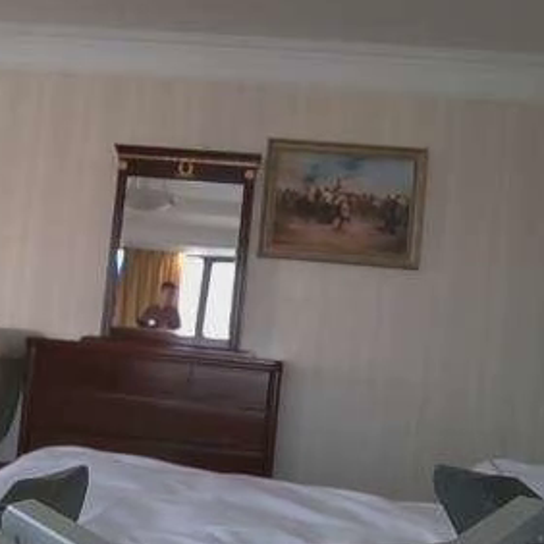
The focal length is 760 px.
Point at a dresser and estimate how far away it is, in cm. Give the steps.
Pixel: (199, 408)
Edge pixels: (26, 391), (277, 415)
Span in the image = √((277 − 26)² + (415 − 391)²) = 252 px
Real span ≈ 112.1 cm
Distance from the camera = focal length × real span ÷ span in the image = 760 × 112.1 ÷ 252 = 338.1 cm
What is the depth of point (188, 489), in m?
1.62
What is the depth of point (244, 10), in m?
3.49
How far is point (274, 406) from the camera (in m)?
3.30
